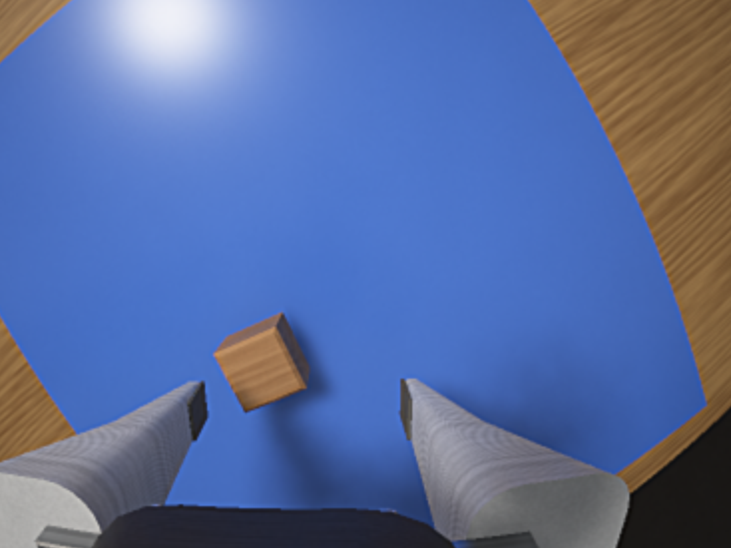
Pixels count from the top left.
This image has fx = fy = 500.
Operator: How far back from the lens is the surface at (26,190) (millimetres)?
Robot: Depth: 176 mm.
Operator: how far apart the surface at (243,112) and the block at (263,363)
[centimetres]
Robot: Roughly 9.3 cm in a straight line.
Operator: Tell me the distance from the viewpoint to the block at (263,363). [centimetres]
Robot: Approximately 16.8 cm.
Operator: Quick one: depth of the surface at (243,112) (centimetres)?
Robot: Around 17.8 cm.
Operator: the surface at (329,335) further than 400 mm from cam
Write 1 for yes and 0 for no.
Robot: 0
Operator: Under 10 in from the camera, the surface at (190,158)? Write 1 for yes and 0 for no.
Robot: 1
